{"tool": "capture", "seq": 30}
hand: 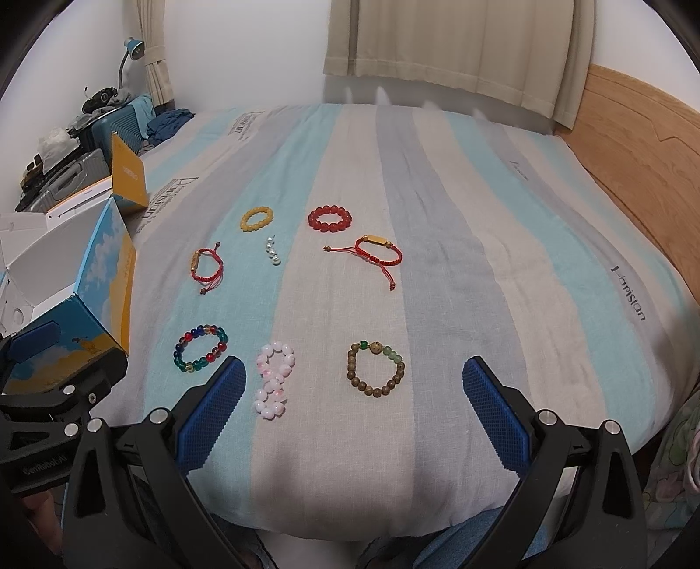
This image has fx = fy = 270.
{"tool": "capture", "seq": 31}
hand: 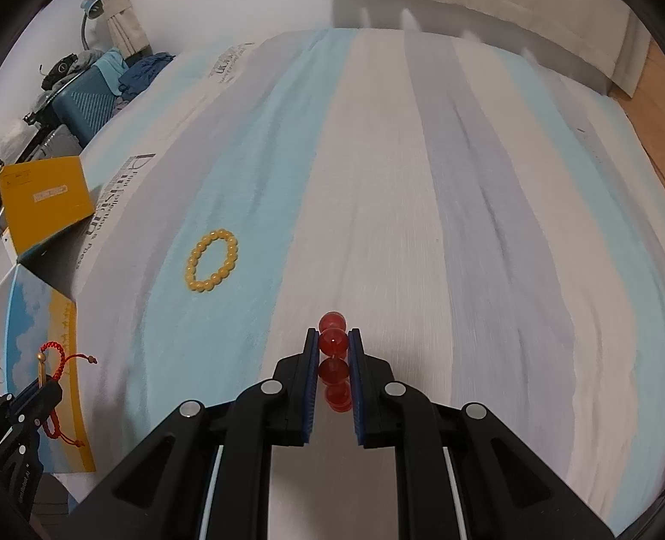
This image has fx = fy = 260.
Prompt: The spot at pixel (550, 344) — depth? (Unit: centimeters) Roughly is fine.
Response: 18 centimetres

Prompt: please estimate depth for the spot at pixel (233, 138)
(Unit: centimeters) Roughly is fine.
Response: 36 centimetres

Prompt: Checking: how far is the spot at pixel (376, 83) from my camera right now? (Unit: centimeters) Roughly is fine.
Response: 42 centimetres

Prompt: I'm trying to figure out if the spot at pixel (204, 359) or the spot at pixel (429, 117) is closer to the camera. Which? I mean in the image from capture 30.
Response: the spot at pixel (204, 359)

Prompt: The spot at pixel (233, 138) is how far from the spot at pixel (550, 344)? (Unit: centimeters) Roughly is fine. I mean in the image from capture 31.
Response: 49 centimetres

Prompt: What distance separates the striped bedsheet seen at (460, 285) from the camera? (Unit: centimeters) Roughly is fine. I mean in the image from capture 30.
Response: 34 centimetres

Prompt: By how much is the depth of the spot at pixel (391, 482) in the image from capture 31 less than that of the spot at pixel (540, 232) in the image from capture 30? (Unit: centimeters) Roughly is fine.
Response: 31 centimetres

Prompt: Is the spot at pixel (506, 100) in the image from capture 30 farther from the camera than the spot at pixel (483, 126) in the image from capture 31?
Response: yes

